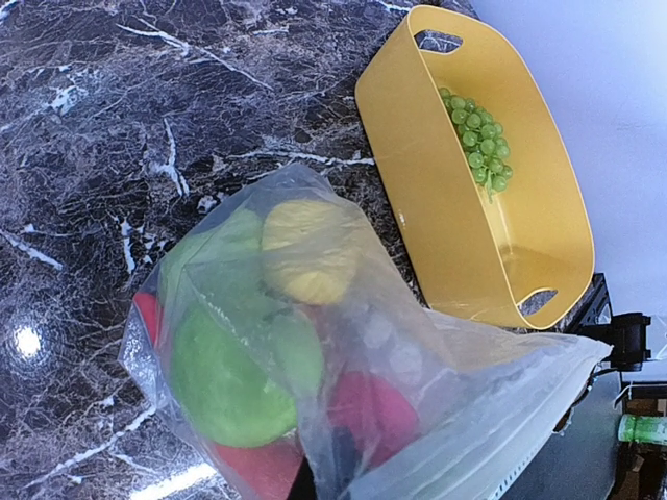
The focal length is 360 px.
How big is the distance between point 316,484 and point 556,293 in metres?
0.357

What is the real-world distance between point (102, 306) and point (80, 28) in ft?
0.847

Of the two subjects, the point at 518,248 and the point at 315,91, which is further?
the point at 518,248

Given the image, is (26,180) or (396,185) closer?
(26,180)

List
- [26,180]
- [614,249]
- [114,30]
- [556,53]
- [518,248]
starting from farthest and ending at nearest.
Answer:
1. [614,249]
2. [556,53]
3. [518,248]
4. [114,30]
5. [26,180]

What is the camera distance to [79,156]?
0.226 meters

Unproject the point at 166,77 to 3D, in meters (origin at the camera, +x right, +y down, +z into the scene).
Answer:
(-0.139, -0.153, 0.268)

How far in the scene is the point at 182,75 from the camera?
276 millimetres

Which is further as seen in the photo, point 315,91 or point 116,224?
point 315,91

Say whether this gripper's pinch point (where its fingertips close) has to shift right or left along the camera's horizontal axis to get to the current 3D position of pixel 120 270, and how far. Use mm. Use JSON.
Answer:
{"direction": "left", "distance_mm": 150}

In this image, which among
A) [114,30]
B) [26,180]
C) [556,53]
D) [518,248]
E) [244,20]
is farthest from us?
[556,53]

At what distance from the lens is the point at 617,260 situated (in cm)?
56.6

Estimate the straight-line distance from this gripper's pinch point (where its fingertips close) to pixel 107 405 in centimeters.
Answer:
20.2

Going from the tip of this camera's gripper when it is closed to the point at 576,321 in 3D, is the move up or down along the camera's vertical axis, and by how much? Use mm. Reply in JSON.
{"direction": "down", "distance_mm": 66}

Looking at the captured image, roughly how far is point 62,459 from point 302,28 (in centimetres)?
46.5

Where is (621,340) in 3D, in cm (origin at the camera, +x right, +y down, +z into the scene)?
(43.3, 12.9, 38.5)

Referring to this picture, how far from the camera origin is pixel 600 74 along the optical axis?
470 millimetres

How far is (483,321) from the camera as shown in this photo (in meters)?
0.291

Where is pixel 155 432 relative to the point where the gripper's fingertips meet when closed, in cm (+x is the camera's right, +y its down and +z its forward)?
(-12.6, 7.8, 12.6)

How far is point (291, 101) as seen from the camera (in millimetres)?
321

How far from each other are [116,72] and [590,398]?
0.843 meters

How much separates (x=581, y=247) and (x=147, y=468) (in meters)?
0.475

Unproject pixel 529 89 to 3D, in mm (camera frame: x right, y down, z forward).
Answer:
(245, -194, 348)

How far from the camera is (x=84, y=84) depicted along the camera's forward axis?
0.766ft

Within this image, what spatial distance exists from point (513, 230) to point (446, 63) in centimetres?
22.7

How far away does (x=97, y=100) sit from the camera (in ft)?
0.780

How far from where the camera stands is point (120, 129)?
9.61 inches
